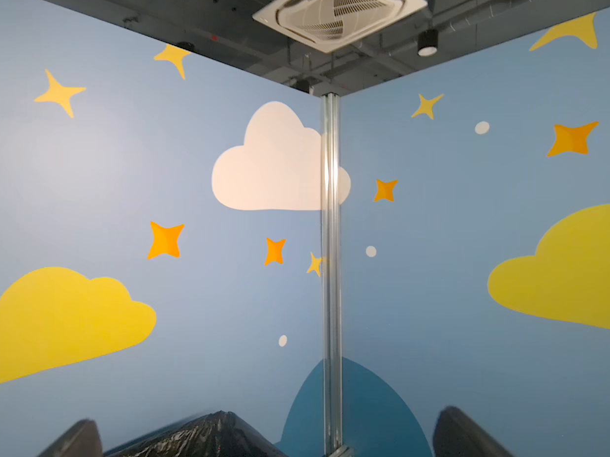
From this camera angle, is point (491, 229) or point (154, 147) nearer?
point (154, 147)

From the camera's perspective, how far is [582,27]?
1.864 feet

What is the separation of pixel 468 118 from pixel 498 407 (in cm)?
49.1

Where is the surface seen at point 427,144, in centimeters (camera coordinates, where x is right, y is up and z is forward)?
(23.9, 15.5, 70.3)

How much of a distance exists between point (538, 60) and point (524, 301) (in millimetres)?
371

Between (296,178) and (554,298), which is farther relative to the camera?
(296,178)

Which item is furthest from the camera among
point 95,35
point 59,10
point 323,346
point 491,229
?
point 323,346

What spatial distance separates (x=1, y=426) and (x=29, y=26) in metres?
0.437

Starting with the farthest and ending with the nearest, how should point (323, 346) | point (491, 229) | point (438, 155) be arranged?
point (323, 346)
point (438, 155)
point (491, 229)

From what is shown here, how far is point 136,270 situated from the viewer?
17.91 inches

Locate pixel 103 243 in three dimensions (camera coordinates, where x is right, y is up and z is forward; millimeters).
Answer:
(-277, -20, 418)

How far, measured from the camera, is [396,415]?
29.75 inches

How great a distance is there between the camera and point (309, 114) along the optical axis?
75.3cm

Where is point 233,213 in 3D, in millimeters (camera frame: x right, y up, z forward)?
(-134, 24, 596)

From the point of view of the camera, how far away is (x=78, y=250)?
0.394m

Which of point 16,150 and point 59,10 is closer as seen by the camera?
point 16,150

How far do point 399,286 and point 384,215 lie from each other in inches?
5.78

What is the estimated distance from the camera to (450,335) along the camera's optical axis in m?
0.684

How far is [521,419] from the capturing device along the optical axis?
2.018 feet

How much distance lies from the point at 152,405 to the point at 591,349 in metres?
0.680

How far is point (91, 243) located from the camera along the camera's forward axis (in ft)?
1.334

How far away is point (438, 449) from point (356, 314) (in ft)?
2.401

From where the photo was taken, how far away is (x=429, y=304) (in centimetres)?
70.8
